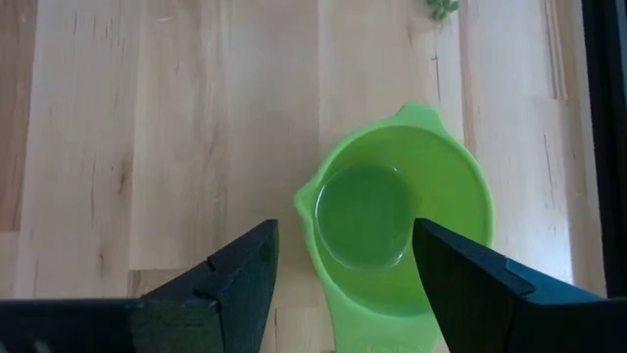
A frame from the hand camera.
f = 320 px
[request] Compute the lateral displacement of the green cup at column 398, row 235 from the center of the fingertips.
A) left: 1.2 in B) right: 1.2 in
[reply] B
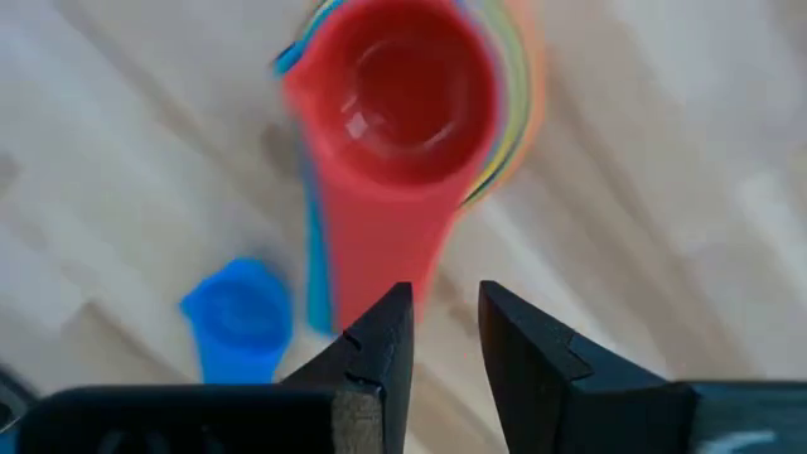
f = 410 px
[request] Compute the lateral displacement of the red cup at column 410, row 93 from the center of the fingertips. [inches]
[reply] Left: 0.4 in.
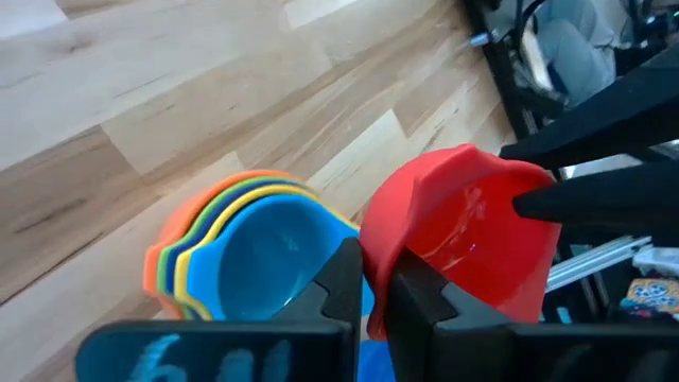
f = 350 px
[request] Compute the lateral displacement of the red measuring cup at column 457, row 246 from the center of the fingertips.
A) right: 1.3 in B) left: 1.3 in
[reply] A
